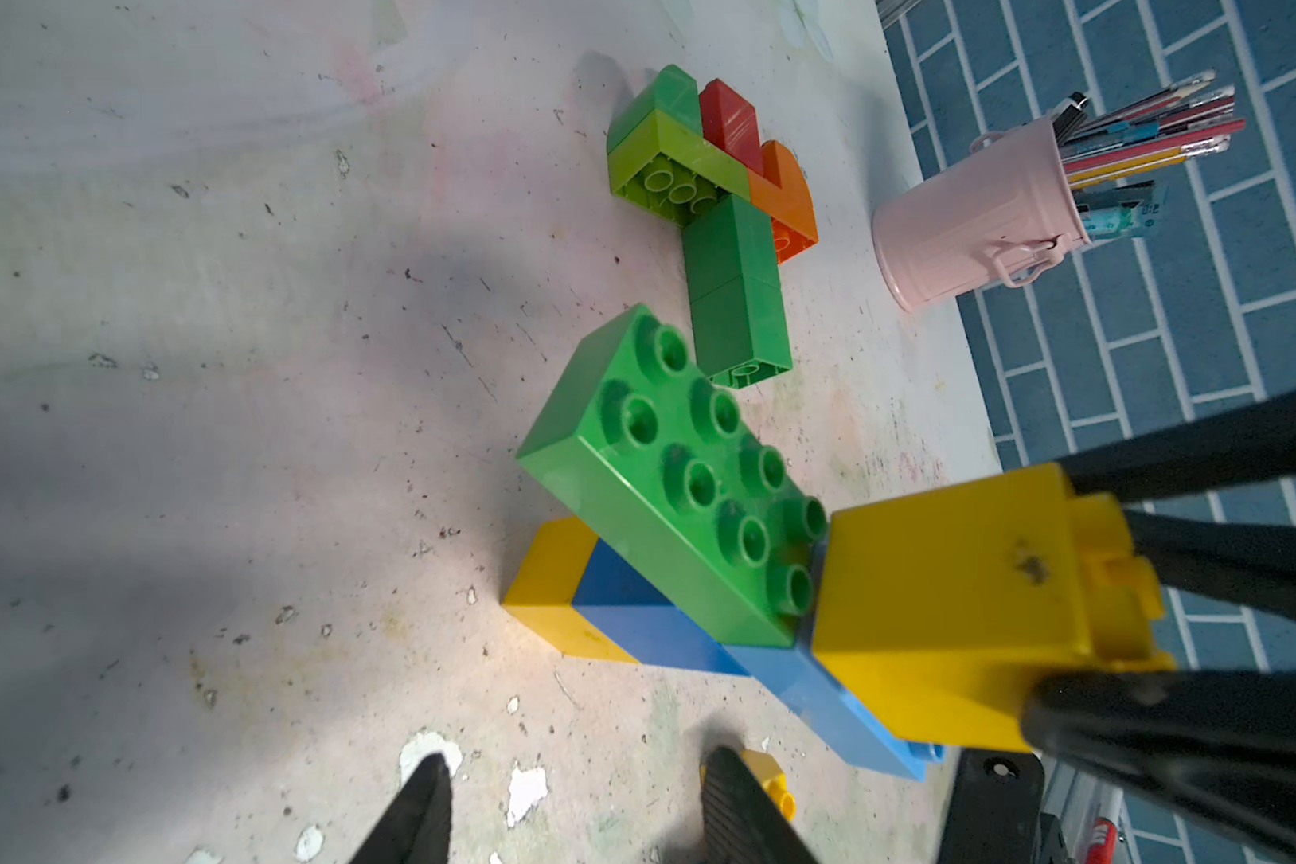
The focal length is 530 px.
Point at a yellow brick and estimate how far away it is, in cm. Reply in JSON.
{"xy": [540, 596], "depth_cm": 16.4}
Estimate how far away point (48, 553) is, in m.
0.115
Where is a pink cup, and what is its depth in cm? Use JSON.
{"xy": [991, 222], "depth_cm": 38.5}
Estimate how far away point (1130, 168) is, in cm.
36.9
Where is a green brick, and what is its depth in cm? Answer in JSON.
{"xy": [641, 447], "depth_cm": 8.8}
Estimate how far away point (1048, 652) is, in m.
0.076
